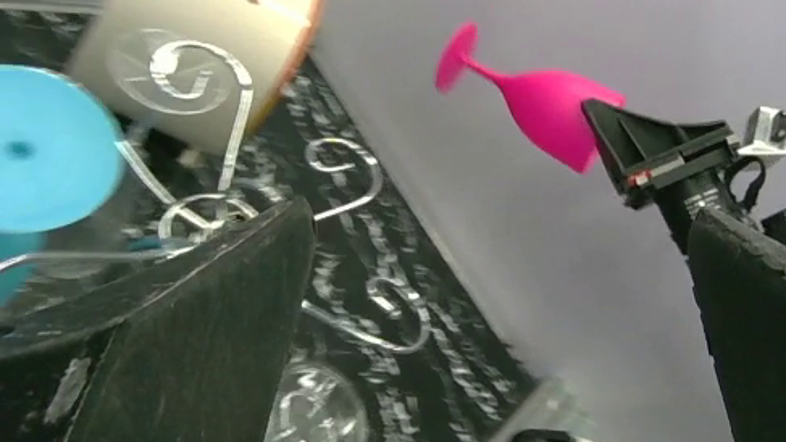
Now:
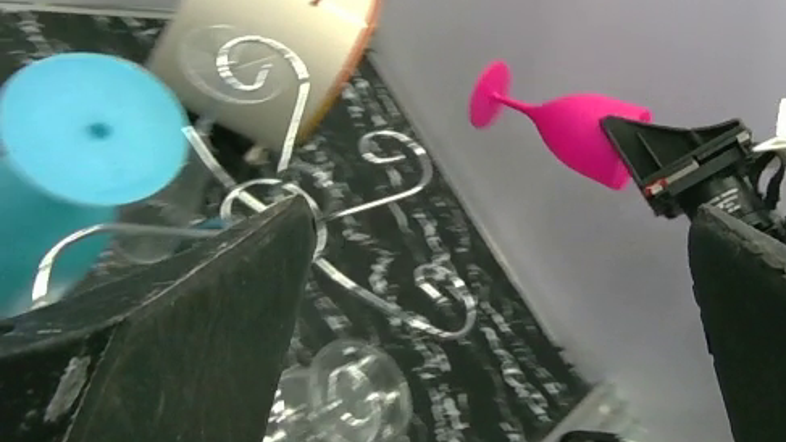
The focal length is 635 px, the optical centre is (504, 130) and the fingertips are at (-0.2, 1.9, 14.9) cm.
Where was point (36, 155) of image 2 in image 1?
out of view
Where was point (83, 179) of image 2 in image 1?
[5, 204]
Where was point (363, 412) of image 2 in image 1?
[318, 438]
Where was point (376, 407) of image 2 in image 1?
[332, 432]
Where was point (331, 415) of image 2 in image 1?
out of view
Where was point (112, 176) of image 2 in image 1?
[37, 199]
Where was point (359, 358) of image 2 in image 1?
[314, 384]
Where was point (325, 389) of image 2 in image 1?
[277, 416]
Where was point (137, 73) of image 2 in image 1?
[62, 84]
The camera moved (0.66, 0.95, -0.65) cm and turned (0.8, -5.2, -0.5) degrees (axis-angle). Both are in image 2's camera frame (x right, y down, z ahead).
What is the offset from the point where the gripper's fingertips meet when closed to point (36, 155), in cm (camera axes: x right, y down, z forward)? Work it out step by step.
Match in image 1: out of view, so can't triangulate
Depth ≈ 25.8 cm
Right of the camera ≈ -19.4 cm
Down from the camera ≈ 1.0 cm
From the fingertips = (right, down, depth) - fingertips = (-19.4, 1.0, 25.8) - (-0.2, 1.9, 14.9) = (-19.2, -0.9, 10.9) cm
Between the fingers? no
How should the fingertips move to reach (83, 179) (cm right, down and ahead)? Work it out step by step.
Match in image 1: (5, 204)
Lens distortion: small
Corrected for the turn = (5, 204) rotated by (-0.8, 5.2, 0.5) degrees = (91, 204)
Parallax in y = 204 - 179 = 25 px
Pixels from centre = 204 - 130 = 74 px
Depth = (focal length · move down - pixels from centre · move ahead) / parallax = (635 · 0.95 - 74 · (-0.65)) / 25 = (603.25 - (-48.1)) / 25 = 651.35 / 25 = 26.1 cm
Right of the camera ≈ -17.6 cm
Down from the camera ≈ 2.1 cm
From the fingertips = (right, down, depth) - fingertips = (-17.6, 2.1, 26.1) - (-0.2, 1.9, 14.9) = (-17.4, 0.2, 11.2) cm
Between the fingers? no
